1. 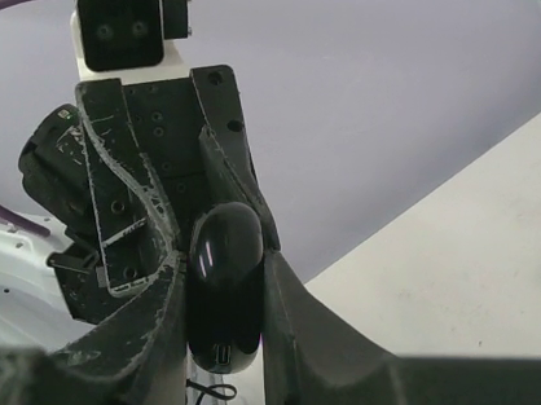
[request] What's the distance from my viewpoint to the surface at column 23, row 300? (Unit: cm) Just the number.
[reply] 48
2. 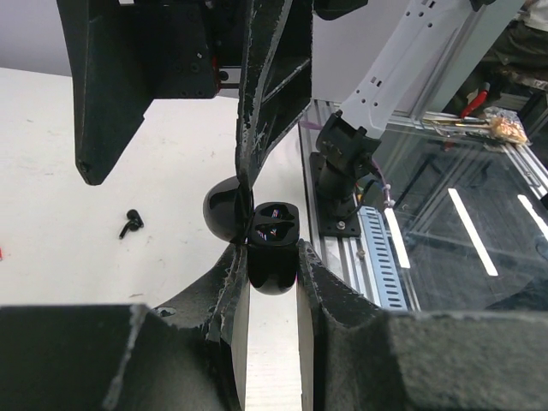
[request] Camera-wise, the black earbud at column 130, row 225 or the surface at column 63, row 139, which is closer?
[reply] black earbud at column 130, row 225
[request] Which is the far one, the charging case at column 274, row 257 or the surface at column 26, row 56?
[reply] surface at column 26, row 56
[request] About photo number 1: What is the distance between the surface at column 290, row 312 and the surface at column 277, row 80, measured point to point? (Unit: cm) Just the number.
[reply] 69
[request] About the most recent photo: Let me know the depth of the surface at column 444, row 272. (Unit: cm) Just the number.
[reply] 53
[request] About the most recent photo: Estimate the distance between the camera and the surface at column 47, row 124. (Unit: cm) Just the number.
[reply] 60
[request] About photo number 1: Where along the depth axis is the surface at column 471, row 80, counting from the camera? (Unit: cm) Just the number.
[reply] 81
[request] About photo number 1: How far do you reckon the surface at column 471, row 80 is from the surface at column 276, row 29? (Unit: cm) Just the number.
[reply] 32
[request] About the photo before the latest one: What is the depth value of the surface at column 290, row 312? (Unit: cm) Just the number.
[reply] 10
